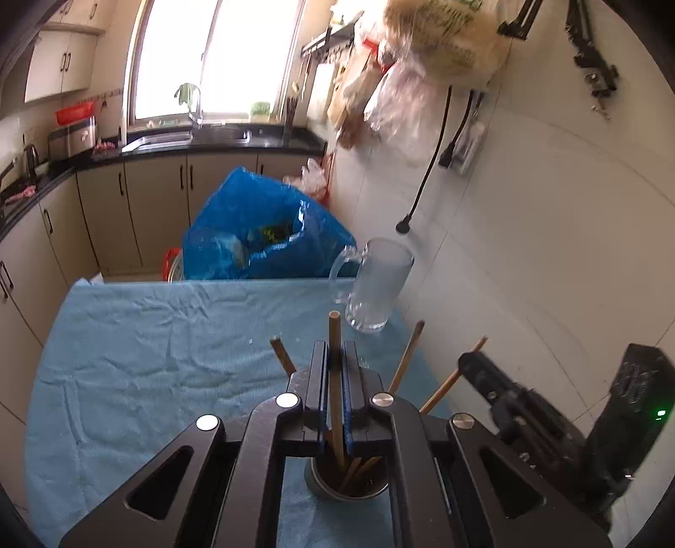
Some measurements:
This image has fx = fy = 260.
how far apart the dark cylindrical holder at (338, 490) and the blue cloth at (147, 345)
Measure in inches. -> 13.6 inches
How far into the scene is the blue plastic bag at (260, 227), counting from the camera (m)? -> 0.728 metres
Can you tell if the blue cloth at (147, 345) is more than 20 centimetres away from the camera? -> yes
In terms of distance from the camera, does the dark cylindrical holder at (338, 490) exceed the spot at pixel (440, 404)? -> no
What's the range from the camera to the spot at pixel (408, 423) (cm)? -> 6.8 centimetres
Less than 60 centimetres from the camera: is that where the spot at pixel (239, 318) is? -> yes
